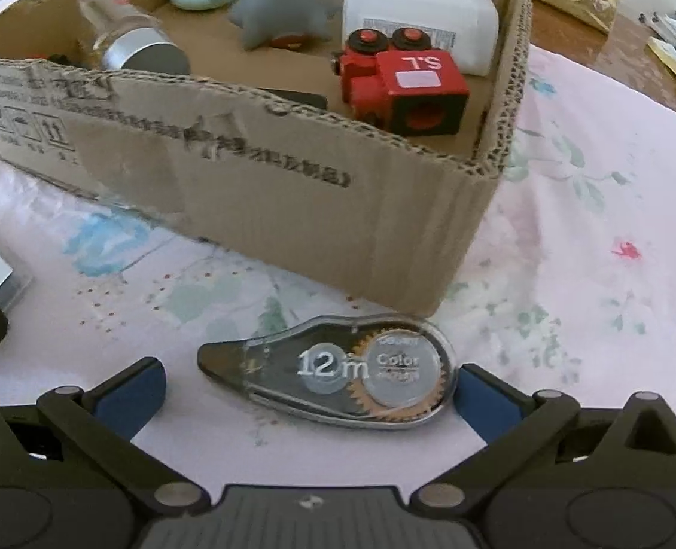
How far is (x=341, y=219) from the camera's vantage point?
5.02 inches

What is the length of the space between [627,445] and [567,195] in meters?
0.172

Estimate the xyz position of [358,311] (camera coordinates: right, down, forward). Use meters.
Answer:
(0.007, 0.014, 0.166)

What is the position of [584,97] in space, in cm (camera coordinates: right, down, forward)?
(17.7, -12.4, 26.3)

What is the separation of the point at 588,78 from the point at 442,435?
292 mm

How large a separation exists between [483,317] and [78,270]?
168mm

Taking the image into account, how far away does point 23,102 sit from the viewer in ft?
0.451

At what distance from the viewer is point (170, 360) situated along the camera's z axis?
15.0 centimetres

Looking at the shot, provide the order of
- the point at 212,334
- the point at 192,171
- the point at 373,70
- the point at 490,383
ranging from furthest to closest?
the point at 373,70 → the point at 212,334 → the point at 192,171 → the point at 490,383

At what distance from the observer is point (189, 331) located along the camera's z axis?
15.8cm

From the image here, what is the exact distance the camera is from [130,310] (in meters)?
0.159

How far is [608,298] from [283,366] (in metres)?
0.147

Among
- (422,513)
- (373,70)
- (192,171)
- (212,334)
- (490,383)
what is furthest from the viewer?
(373,70)

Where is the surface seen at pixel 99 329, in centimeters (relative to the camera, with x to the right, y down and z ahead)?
(-9.2, 2.2, 15.4)

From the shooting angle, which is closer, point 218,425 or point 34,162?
point 218,425

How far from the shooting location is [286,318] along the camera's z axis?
16.3cm

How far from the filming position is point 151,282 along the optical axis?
0.166 m

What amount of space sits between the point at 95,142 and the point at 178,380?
0.093 m

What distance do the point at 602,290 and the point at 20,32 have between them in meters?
0.327

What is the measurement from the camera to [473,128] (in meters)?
0.197

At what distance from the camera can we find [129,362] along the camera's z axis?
0.148 metres

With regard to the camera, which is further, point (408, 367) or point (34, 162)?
point (34, 162)

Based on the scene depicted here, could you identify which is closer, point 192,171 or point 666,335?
point 192,171
